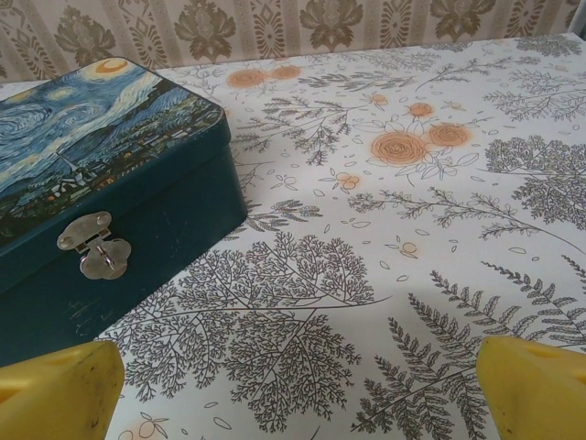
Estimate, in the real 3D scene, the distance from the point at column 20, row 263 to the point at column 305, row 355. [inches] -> 4.9 inches
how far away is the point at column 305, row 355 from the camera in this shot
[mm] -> 170 millimetres
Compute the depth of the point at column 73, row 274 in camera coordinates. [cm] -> 15.7 centimetres
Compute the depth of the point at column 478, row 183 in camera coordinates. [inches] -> 9.2 inches
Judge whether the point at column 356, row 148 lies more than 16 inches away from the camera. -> nope
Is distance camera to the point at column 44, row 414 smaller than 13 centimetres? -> yep
